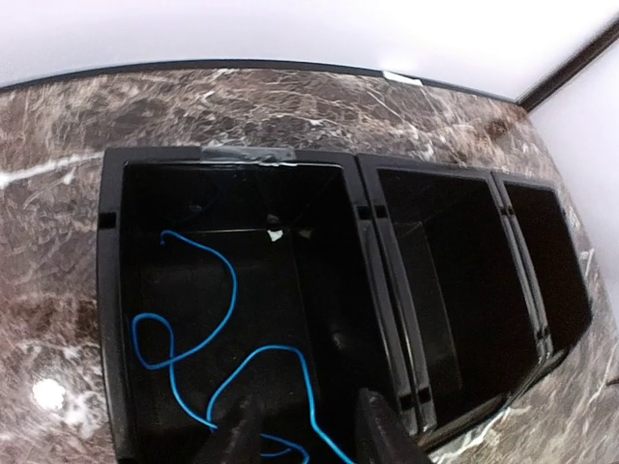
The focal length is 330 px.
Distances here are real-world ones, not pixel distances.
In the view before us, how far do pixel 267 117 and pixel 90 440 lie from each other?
0.259 metres

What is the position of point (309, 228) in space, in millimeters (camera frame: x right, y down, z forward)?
(5, -3, 196)

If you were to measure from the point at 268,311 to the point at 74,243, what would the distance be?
0.128 m

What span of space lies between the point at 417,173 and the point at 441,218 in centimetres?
8.5

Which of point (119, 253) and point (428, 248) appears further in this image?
point (428, 248)

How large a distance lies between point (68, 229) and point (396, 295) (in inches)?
7.55

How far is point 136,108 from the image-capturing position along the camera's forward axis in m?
0.219

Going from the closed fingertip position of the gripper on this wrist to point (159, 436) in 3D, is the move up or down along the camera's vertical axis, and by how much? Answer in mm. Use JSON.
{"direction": "down", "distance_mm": 53}

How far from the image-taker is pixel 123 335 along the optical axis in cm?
9.9

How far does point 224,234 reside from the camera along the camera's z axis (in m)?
0.206

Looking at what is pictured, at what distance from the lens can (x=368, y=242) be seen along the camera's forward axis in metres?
0.150

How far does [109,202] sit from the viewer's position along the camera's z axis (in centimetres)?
11.3

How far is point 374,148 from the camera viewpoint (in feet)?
0.950

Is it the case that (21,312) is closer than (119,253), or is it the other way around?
(119,253)

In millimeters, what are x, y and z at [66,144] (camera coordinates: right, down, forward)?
(-166, -63, 188)

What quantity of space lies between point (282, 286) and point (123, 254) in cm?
11.1

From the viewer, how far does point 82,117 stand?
0.200m

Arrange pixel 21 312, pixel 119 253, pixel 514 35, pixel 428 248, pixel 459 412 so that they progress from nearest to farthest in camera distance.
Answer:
pixel 119 253 → pixel 21 312 → pixel 459 412 → pixel 428 248 → pixel 514 35

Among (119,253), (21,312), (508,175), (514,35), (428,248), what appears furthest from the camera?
(514,35)

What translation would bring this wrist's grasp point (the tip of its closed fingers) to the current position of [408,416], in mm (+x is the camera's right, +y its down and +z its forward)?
(44, 25, 31)

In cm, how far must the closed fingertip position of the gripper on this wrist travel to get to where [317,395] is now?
10.7

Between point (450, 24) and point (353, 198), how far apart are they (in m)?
0.331

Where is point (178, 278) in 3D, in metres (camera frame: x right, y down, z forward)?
(-0.073, 0.027, 0.186)

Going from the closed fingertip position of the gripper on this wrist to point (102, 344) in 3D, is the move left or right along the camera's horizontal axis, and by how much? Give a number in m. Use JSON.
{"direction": "left", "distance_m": 0.071}

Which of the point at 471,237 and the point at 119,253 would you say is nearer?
the point at 119,253

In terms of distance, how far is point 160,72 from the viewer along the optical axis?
239 mm

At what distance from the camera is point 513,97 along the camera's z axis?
0.521 metres
